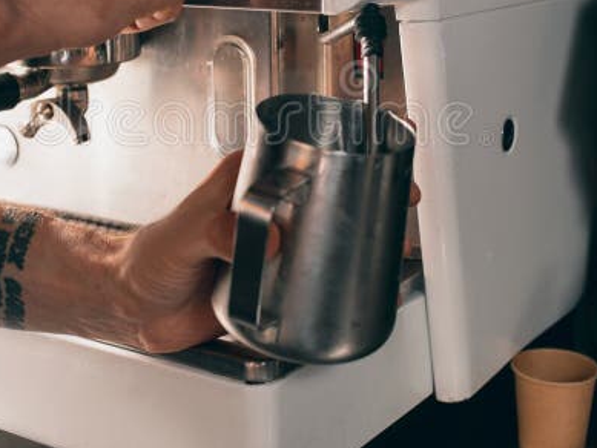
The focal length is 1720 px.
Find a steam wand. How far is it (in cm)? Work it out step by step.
Location: (369, 63)
Edges: (361, 8), (376, 151)
Size in the image = sqrt((376 - 361)^2 + (151 - 8)^2) = 144 px
Actual size ≈ 6.8 cm
Depth = focal length * actual size / size in the image = 1720 * 6.8 / 144 = 81.2 cm
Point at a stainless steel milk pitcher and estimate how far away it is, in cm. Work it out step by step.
Location: (319, 230)
Edges: (298, 359), (338, 98)
Size in the image = sqrt((338 - 298)^2 + (359 - 98)^2) = 264 px
Actual size ≈ 12.0 cm
Depth = focal length * actual size / size in the image = 1720 * 12.0 / 264 = 78.2 cm
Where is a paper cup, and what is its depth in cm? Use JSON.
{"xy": [553, 402], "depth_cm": 95.9}
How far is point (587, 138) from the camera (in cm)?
106.7
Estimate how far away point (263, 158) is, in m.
0.784
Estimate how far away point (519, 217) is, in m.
0.986
